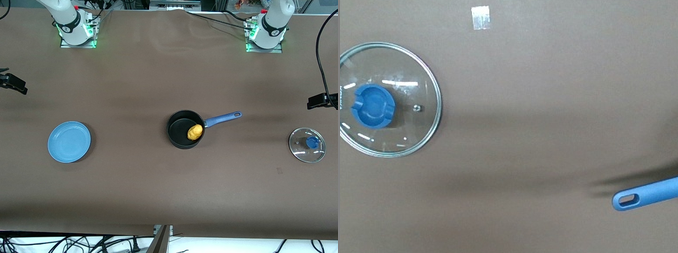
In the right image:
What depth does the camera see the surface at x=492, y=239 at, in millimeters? About 563 mm.
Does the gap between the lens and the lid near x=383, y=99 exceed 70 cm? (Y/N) N.
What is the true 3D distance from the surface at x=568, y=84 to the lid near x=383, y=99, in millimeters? About 264 mm.
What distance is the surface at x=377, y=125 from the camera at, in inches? About 18.4 in.
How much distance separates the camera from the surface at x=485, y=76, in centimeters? About 50.5 cm.
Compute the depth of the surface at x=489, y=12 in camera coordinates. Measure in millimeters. About 486 mm.
